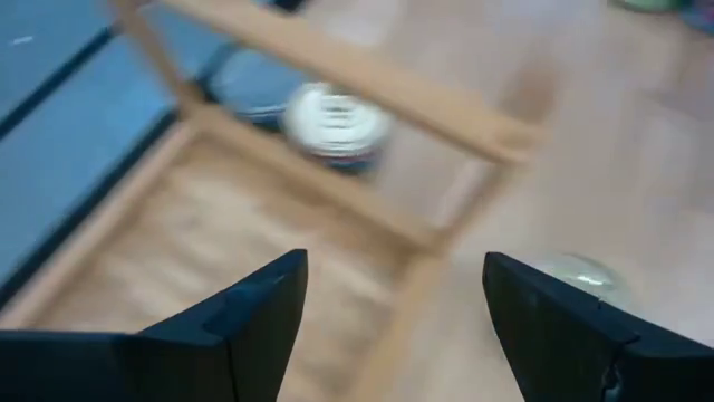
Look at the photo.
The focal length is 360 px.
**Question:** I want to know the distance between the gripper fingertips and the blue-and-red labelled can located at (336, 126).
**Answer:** I'd put it at 0.200 m.

